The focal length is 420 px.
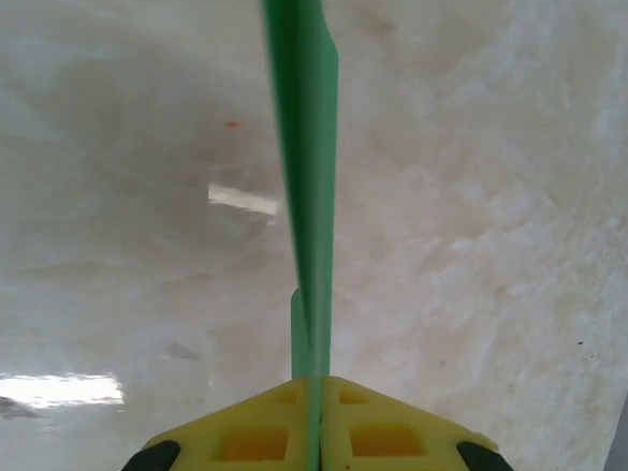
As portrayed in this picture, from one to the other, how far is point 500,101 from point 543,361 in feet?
0.675

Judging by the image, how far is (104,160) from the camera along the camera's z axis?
0.132 meters

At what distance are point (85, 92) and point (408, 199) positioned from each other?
142mm

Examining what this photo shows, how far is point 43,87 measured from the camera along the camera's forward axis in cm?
12.0

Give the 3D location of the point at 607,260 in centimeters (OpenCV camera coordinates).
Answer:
(24.2, 2.0, 34.2)

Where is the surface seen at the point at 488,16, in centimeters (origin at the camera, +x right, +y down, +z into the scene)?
(8.8, -11.0, 21.0)

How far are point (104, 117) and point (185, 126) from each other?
25 mm

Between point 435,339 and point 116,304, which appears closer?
point 116,304

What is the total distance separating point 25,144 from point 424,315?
194 millimetres

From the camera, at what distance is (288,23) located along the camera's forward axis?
0.164m

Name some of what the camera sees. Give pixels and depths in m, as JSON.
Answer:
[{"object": "green plane", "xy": [309, 147], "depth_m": 0.175}]

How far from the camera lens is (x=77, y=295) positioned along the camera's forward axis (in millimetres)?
136

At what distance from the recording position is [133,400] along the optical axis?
15.3 centimetres

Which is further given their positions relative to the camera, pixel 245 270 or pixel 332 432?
pixel 245 270

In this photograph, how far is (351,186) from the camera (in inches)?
7.32

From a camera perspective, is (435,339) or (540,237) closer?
(435,339)

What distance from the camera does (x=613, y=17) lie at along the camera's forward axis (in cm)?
27.1

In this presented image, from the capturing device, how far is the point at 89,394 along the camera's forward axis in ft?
0.474
